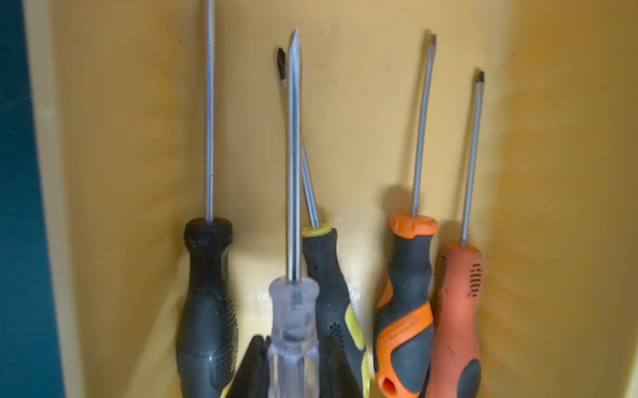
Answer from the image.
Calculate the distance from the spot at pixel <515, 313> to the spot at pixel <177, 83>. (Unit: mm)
About 164 mm apart.
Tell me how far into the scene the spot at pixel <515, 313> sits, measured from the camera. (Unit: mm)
Roughly 124 mm.
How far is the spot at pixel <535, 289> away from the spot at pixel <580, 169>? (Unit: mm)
About 44 mm.
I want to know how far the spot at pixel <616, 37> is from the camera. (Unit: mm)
The spot at pixel <616, 37> sits about 91 mm away.
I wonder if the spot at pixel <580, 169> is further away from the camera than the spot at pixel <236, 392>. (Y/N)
Y
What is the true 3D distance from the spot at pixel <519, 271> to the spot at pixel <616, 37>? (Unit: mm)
roughly 80 mm
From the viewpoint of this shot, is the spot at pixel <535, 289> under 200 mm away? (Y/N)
Y
